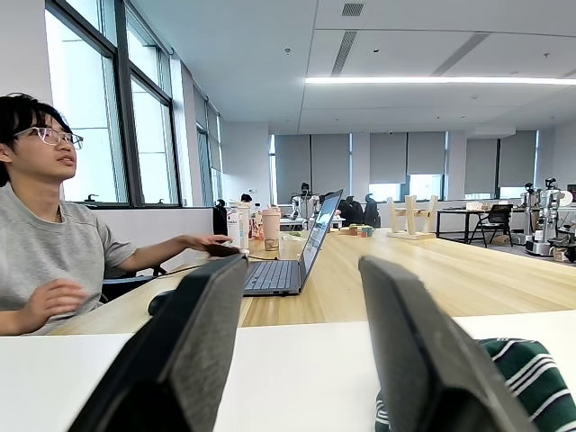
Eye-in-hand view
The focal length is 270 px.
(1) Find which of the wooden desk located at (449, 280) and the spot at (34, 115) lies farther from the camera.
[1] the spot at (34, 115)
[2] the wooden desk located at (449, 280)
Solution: 1
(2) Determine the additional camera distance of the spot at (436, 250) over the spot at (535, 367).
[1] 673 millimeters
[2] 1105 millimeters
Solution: 1
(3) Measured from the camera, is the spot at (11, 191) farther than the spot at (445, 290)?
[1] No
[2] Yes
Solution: 2
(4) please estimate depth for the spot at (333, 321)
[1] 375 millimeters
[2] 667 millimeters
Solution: 1
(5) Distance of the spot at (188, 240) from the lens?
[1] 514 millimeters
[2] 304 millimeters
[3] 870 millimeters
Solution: 3
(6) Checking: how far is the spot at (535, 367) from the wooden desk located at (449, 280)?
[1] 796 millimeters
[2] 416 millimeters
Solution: 2
